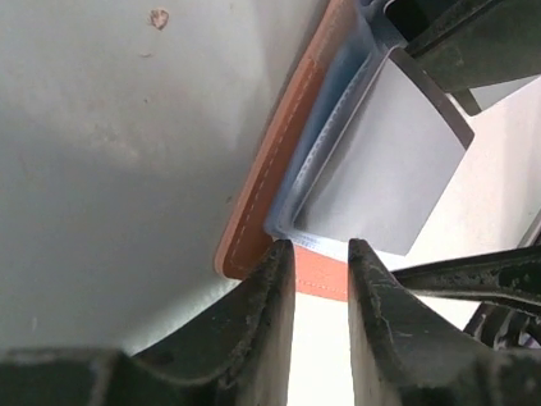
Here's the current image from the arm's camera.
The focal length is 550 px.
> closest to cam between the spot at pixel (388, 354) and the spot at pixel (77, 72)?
The spot at pixel (388, 354)
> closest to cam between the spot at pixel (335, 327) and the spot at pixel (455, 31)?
The spot at pixel (455, 31)
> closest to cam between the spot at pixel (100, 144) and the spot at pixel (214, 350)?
The spot at pixel (214, 350)
